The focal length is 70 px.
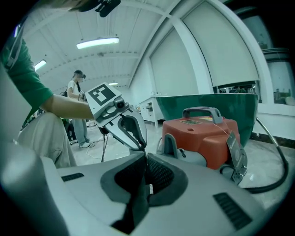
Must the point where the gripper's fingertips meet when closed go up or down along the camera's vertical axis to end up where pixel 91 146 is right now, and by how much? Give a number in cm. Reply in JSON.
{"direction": "down", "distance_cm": 45.4}

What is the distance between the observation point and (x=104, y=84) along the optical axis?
162 millimetres

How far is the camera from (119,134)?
0.148 m

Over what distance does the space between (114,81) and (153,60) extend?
9.700 feet

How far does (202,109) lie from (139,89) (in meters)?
3.620

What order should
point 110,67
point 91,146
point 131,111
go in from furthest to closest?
point 110,67
point 91,146
point 131,111

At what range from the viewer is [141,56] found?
2.157 meters

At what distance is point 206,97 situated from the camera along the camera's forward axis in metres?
0.413

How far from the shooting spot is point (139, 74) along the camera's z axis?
2.973 m

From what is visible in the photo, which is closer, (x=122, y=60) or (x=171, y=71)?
(x=171, y=71)

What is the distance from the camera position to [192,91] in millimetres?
1177

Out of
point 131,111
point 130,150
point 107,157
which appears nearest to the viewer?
point 130,150

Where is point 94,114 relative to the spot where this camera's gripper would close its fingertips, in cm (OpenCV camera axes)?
(-11.0, -6.5, 2.5)

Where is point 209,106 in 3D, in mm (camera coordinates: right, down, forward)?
(456, -98, 417)

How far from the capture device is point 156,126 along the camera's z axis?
1.640 metres

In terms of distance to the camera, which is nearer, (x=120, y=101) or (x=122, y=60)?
(x=120, y=101)

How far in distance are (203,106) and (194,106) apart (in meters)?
0.069

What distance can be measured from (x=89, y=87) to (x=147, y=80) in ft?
12.945

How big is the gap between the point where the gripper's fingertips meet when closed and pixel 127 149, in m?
0.880

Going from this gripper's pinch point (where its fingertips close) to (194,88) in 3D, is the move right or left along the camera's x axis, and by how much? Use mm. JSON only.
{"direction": "right", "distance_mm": 896}

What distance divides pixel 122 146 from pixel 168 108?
83.6 cm

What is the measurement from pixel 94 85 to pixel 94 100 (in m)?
5.162

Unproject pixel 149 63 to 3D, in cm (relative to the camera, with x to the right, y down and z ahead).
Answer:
(5.4, -210.8, 218.8)

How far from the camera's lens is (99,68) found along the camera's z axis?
2430 millimetres

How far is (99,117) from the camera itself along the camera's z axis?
15.6 centimetres

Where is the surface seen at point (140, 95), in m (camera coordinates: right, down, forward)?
(-0.393, -1.231, 3.421)

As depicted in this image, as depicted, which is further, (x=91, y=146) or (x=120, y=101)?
(x=91, y=146)
